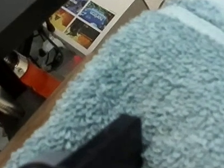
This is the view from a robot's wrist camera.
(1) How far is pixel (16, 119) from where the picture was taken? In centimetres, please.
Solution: About 22.1 centimetres
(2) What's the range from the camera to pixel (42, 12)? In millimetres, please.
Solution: About 209 millimetres
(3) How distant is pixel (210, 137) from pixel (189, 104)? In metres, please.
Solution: About 0.013 metres
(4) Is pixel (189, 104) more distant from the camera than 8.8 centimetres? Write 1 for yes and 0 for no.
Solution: 1
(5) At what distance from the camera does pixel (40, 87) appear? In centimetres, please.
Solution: About 31.6 centimetres
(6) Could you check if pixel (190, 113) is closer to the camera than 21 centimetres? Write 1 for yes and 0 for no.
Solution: 1
